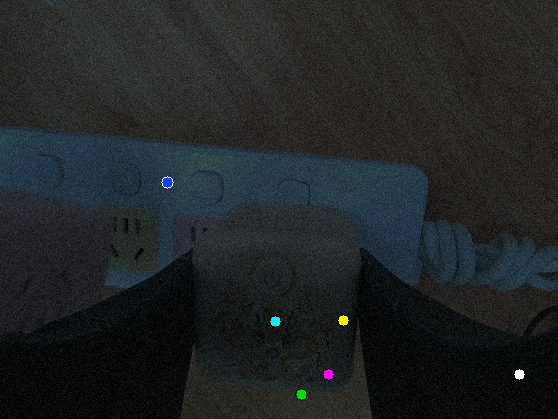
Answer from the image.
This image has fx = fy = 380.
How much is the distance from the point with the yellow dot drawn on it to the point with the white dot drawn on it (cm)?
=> It comes to 8.2 cm.
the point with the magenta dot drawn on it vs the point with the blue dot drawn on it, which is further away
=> I think the point with the blue dot drawn on it.
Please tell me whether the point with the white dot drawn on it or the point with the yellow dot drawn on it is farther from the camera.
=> The point with the yellow dot drawn on it is deeper.
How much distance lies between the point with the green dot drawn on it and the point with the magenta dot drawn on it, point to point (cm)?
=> Roughly 12.3 cm.
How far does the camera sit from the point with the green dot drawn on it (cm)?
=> 23.3 cm.
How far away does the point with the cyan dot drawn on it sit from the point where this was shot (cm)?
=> Maybe 12.3 cm.
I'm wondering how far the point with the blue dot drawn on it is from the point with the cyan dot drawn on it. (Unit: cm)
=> Roughly 9.4 cm.
